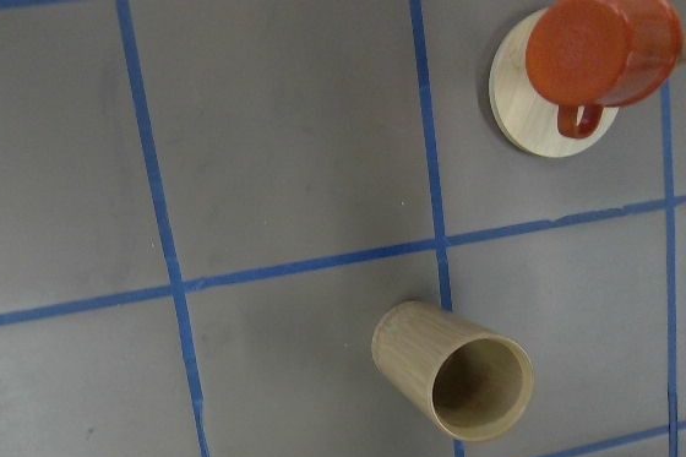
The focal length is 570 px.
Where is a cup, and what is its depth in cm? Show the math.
Location: (463, 373)
Edge pixels: (372, 339), (524, 407)
Size in pixels = sqrt((524 - 372)**2 + (407 - 339)**2) = 167 px
Real size ~ 14.2 cm
Depth = focal length * real size / size in pixels = 570 * 14.2 / 167 = 48.5 cm
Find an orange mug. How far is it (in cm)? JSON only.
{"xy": [597, 54], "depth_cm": 34.3}
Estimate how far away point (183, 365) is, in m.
0.495
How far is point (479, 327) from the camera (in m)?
0.425
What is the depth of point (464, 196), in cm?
51.5
